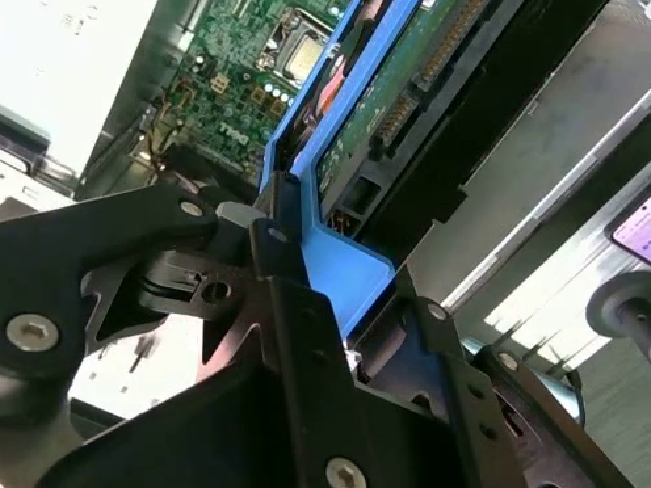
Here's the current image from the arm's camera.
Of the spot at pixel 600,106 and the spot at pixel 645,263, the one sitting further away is the spot at pixel 645,263.
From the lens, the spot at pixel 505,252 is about 0.32 metres away.
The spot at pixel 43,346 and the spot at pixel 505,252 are 0.29 metres apart.
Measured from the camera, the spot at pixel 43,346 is 0.06 metres away.
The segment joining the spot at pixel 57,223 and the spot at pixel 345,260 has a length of 0.07 metres.
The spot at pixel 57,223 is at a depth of 0.08 metres.
